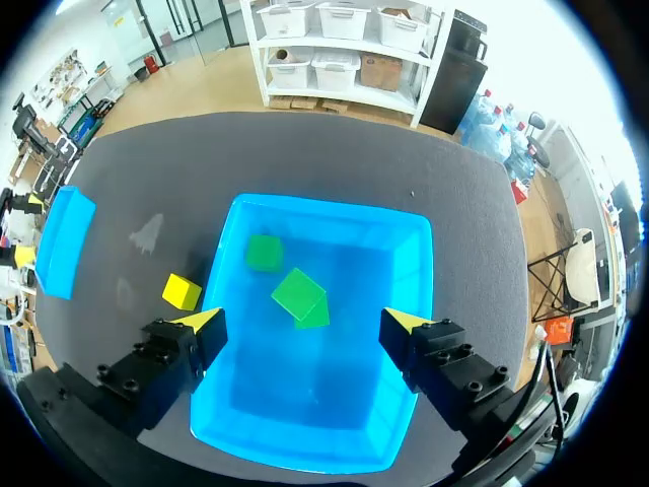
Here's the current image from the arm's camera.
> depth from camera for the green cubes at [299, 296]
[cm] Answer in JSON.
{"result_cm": 14.8}
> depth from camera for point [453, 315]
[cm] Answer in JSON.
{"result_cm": 19.3}
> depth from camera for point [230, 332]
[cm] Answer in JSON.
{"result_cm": 18.3}
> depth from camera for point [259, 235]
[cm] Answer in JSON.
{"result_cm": 21.2}
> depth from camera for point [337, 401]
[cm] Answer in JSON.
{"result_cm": 16.6}
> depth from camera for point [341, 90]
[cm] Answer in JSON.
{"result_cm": 116.1}
